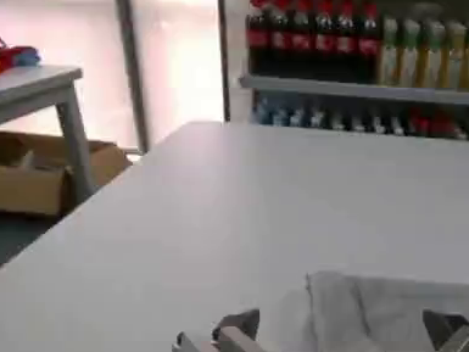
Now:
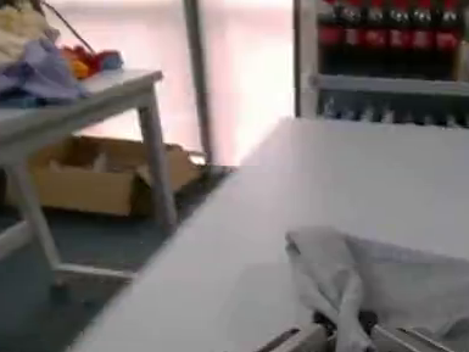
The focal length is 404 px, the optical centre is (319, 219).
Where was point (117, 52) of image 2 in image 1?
[33, 48]
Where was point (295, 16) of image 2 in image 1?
[221, 16]
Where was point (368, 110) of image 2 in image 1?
[299, 110]
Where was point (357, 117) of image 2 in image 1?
[288, 117]
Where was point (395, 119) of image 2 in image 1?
[325, 120]
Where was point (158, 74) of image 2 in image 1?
[78, 72]
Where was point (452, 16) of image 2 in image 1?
[372, 24]
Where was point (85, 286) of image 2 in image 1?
hidden
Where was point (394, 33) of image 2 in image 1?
[319, 38]
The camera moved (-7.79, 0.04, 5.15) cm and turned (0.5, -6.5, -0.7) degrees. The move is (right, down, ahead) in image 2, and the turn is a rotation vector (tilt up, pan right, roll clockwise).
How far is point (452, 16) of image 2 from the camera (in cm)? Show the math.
Match in image 1: (372, 24)
Lens distortion: small
With the camera's turn undone = (372, 24) rotated by (-0.5, 6.5, 0.7) degrees = (422, 25)
Parallax in x = 422 − 452 = -30 px
Pixels from centre = 422 − 319 = 103 px
Depth = (focal length × move right − pixels from centre × move ahead) / parallax = (404 × (-7.79) − 103 × 5.15) / (-30) = (-3147.16 − 530.45) / (-30) = -3677.61 / (-30) = 122.6 cm
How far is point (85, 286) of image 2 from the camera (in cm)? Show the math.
Match in image 1: hidden, so can't triangulate
Estimated depth ≈ 149.9 cm
